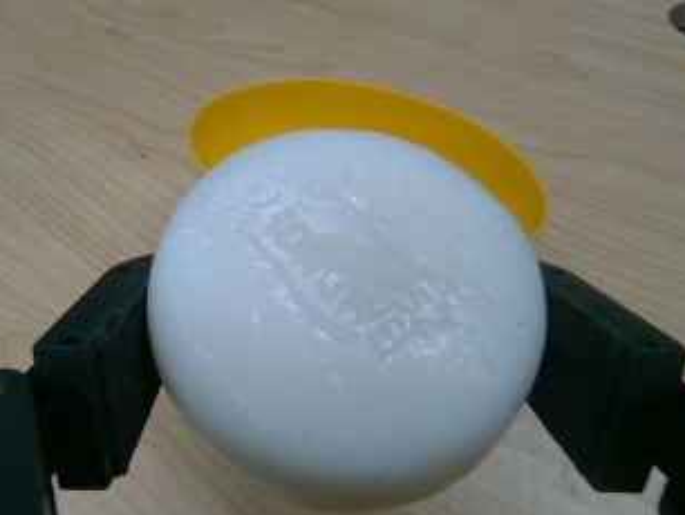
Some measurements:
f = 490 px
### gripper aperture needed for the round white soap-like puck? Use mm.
Roughly 62 mm.

